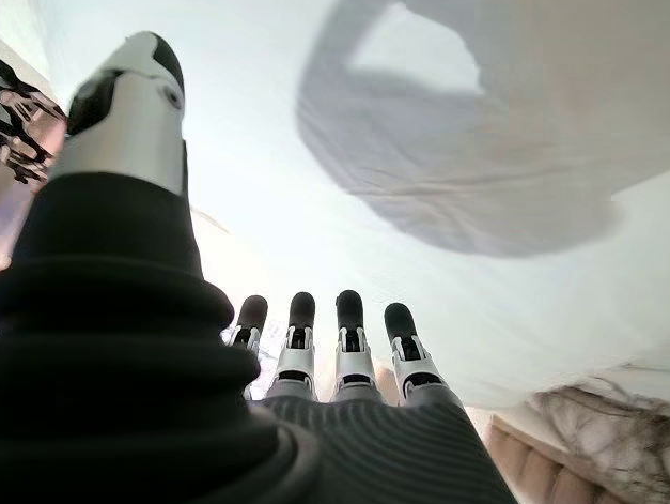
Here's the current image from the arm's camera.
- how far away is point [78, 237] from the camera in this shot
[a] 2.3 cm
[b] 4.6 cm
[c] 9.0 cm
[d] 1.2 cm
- [b]
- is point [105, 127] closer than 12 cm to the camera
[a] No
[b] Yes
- [b]
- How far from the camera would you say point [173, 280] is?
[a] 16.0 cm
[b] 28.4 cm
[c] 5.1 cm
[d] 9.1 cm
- [c]
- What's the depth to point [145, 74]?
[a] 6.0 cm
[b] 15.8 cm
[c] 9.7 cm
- [a]
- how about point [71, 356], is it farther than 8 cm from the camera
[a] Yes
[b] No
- [b]
